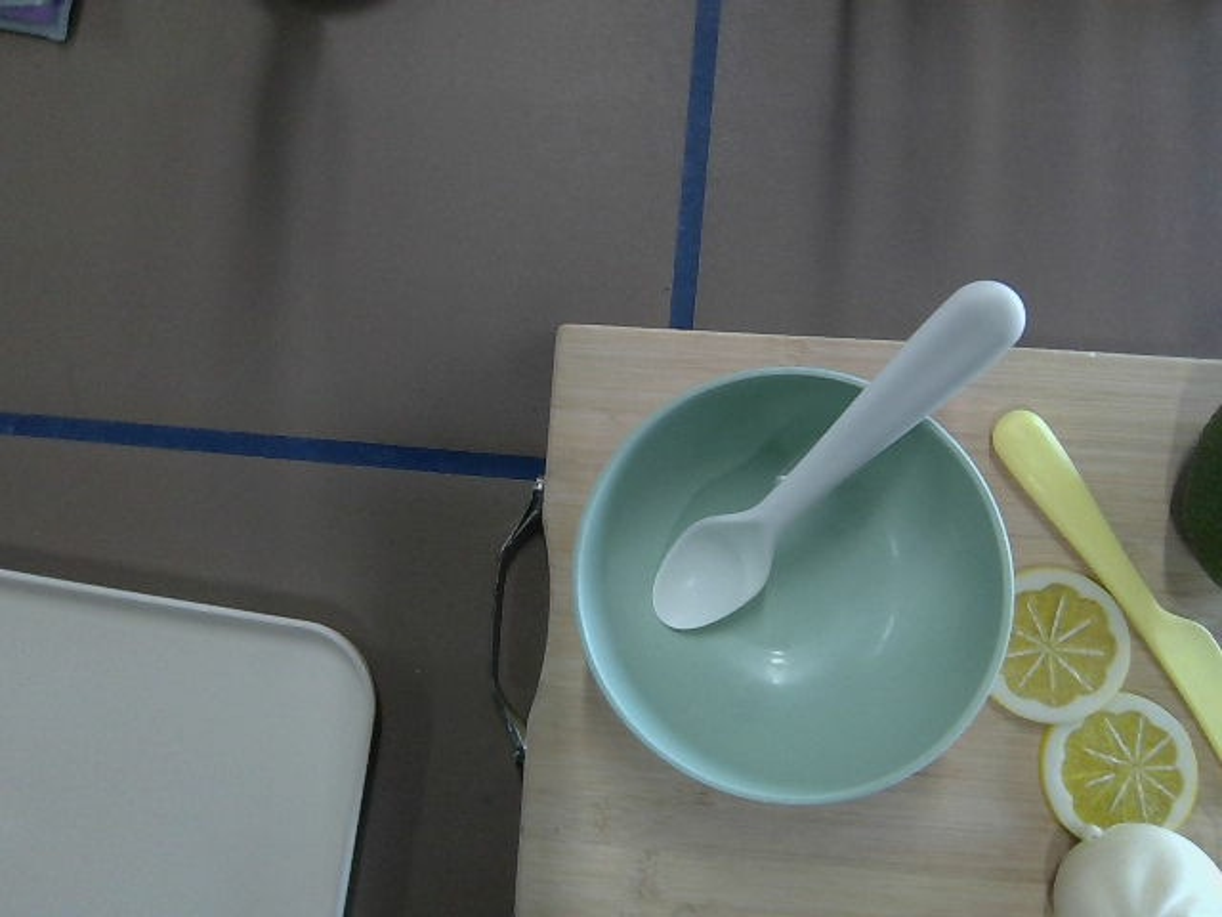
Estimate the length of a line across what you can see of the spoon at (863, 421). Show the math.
Real span: about 16.0 cm
Edge pixels: (661, 620), (1003, 286)
Span in the image = sqrt((1003 - 661)^2 + (620 - 286)^2) = 478 px
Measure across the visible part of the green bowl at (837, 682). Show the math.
Real span: about 13.4 cm
Edge pixels: (793, 369), (793, 803)
Span in the image = 803 - 369 = 434 px
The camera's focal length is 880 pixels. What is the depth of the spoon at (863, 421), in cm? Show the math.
Distance = focal length * real span / span in the image = 880 * 16.0 / 478 = 29.5 cm
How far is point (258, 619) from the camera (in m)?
0.367
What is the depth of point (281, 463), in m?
0.380
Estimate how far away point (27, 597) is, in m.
0.384
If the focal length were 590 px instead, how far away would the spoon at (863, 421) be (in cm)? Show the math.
Distance = focal length * real span / span in the image = 590 * 16.0 / 478 = 19.7 cm
